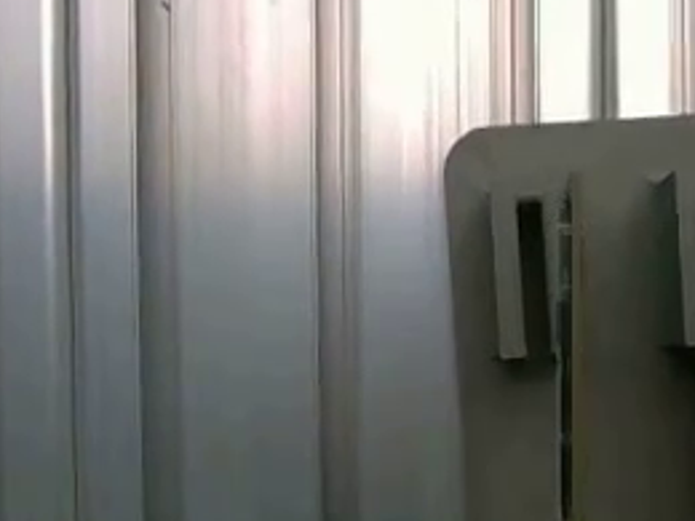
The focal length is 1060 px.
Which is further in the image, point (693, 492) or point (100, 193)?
point (100, 193)

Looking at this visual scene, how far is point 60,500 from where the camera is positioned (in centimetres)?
24.1

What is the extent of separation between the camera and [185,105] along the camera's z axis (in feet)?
0.803

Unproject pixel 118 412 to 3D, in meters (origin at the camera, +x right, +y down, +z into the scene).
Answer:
(-0.050, 0.034, 0.241)

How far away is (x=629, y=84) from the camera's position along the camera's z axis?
0.231 m

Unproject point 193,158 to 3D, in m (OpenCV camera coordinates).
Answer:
(-0.033, -0.022, 0.243)

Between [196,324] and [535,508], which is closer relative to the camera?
[535,508]

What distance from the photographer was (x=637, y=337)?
0.713ft

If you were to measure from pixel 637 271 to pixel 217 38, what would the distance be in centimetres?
10.6

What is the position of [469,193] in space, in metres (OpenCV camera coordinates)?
(0.026, -0.014, 0.226)

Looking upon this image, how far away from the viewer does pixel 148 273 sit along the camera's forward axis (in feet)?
0.801

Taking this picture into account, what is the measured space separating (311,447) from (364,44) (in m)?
0.090

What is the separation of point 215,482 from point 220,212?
6.0 cm

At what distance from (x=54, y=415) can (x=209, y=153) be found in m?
0.067

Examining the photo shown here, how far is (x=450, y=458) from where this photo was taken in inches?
8.96

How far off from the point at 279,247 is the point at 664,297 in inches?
3.35

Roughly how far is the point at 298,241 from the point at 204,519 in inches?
2.56

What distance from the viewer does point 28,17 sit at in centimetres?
25.0

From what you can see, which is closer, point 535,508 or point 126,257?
point 535,508

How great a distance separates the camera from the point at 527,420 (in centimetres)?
22.0

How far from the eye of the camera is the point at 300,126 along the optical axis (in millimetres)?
241
